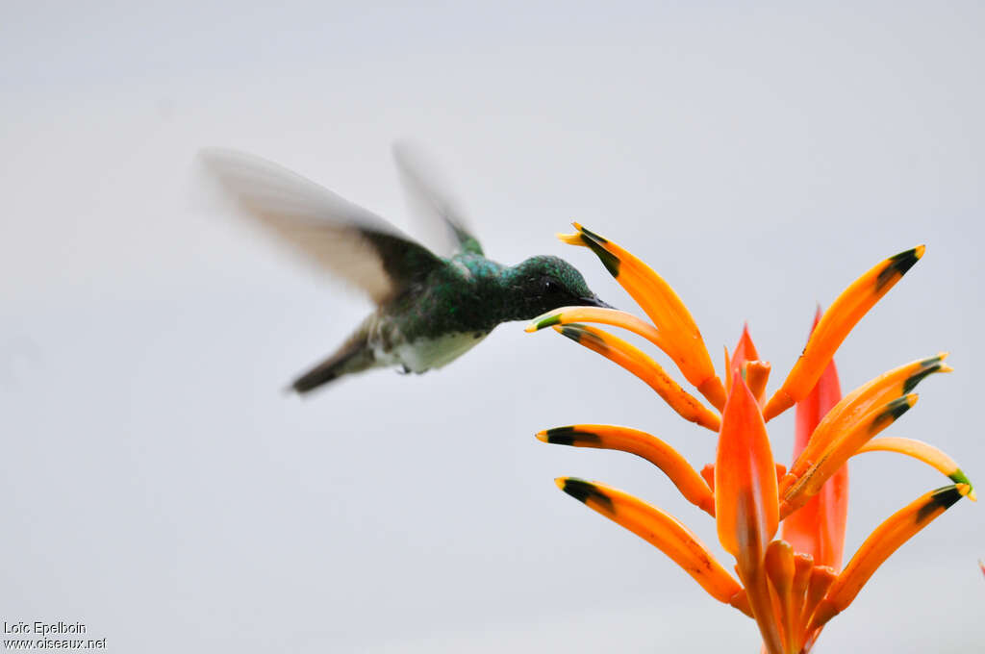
How far is the hummingbird at (x=398, y=267) from me, looking through this camera (millimeters)? A rough figure will do. Answer: Approximately 361 millimeters.
